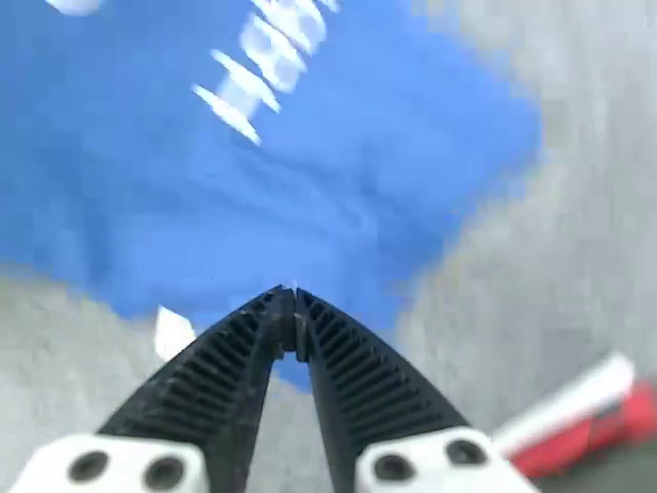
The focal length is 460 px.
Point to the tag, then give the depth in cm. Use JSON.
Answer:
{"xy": [172, 331], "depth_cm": 22.4}

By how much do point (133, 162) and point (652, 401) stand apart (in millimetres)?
265

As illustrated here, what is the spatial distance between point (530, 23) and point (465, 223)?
84 mm

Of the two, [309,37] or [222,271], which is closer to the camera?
[309,37]

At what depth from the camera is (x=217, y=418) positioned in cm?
8.5

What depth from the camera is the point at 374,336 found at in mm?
110

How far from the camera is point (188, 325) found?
22.3cm

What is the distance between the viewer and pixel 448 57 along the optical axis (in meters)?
0.187

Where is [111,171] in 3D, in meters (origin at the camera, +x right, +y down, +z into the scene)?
(-0.088, -0.029, 0.196)

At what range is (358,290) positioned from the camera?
0.722ft

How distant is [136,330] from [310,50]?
14.9cm

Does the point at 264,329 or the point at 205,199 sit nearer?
the point at 264,329

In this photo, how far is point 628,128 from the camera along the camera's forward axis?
7.92 inches

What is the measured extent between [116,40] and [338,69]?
86 millimetres

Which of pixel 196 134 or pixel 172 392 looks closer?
pixel 172 392

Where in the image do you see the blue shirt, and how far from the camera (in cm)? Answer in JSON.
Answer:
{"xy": [206, 175], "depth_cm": 19.9}

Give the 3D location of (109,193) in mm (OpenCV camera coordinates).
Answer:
(-91, -20, 200)

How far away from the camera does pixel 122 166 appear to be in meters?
0.196

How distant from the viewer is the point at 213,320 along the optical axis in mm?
222
